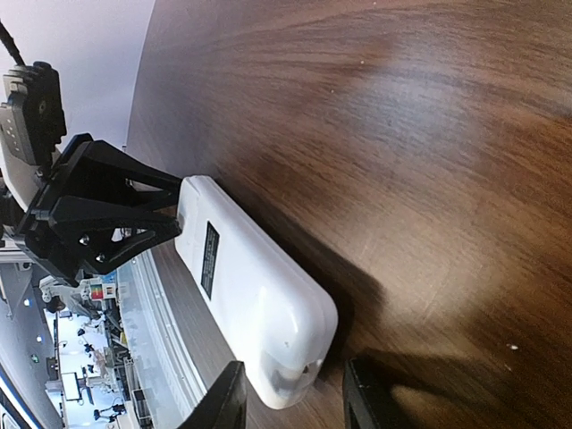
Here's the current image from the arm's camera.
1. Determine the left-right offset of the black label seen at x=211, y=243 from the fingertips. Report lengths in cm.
The left/right gap between the gripper fingers and the black label seen at x=211, y=243 measures 3.9 cm left.
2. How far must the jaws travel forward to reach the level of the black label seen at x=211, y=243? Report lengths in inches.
To be level with the black label seen at x=211, y=243, the gripper must still advance 2.3 in.
